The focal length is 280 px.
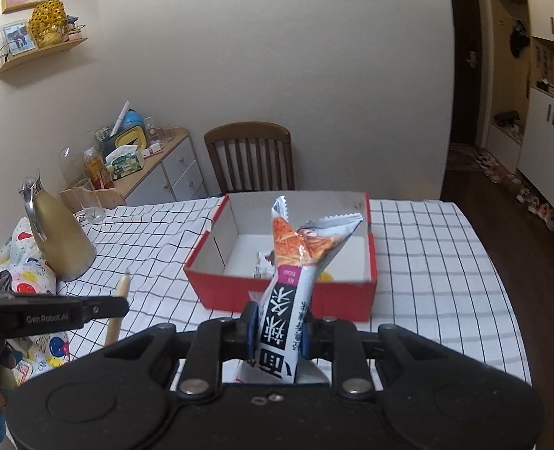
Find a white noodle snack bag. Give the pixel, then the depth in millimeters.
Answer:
[288,286], 110 millimeters

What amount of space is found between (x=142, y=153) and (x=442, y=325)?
119.5cm

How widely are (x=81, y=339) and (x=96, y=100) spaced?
1.092 m

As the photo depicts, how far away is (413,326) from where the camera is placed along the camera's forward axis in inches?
14.20

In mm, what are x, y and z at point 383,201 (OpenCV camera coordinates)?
(250, -58, 616)

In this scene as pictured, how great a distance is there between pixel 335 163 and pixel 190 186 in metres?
0.700

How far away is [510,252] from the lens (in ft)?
4.180

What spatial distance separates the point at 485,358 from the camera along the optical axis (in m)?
0.284

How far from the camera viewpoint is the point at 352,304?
354 millimetres

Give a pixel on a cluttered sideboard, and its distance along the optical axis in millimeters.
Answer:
(161, 164), 1029 millimeters

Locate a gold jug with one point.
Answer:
[57, 242]

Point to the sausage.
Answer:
(114,329)

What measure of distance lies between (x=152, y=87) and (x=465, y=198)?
2.194 m

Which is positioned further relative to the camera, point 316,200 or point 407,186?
point 407,186

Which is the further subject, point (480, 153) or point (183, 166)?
point (480, 153)

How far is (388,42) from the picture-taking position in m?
0.875

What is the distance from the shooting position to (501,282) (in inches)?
14.88

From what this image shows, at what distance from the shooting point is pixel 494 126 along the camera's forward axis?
1.970 metres

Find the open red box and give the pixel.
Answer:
(341, 290)

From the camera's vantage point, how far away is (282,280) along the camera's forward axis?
0.370 ft

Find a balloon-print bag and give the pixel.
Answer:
(27, 264)

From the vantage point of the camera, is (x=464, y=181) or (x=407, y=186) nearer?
(x=407, y=186)

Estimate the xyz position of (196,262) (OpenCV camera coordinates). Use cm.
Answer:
(-12.6, 5.8, 41.4)
